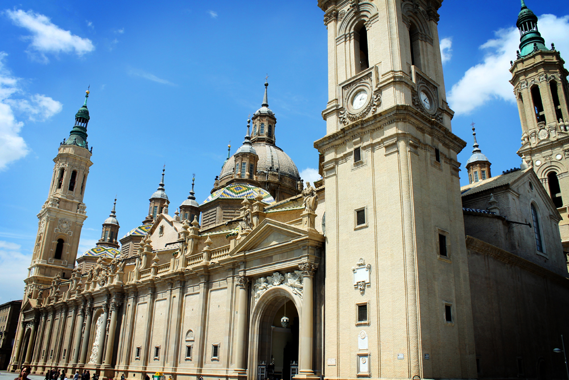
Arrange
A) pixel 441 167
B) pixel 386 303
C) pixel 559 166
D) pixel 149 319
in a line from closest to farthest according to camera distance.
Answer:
pixel 386 303, pixel 441 167, pixel 149 319, pixel 559 166

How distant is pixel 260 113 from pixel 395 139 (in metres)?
51.7

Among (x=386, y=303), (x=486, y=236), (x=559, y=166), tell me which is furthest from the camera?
(x=559, y=166)

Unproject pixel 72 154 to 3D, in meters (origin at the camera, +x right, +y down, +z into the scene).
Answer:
(-30.83, -5.13, 68.56)

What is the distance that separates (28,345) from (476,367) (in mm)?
54500

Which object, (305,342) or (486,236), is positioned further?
(486,236)

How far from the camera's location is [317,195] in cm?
2906

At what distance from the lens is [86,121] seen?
72.6 metres

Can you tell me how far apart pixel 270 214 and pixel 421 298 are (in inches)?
629

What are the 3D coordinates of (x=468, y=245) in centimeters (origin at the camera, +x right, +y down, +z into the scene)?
(922, 280, 2369)

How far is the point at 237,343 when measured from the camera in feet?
85.5

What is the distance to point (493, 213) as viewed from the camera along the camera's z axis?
28750 mm

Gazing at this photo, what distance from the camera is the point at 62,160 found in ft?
224

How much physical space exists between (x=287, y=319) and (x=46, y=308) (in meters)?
41.9

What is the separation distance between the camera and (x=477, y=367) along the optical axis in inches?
850

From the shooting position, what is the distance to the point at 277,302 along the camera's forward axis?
1038 inches

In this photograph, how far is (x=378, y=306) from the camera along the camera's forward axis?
1992 centimetres

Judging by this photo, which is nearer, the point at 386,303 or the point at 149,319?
the point at 386,303

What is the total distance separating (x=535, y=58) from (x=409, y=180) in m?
36.9

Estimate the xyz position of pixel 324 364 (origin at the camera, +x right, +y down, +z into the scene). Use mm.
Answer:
(1851, 8035, 21750)

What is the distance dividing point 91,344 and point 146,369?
11664 millimetres

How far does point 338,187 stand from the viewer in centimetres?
2402

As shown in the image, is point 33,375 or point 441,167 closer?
point 441,167
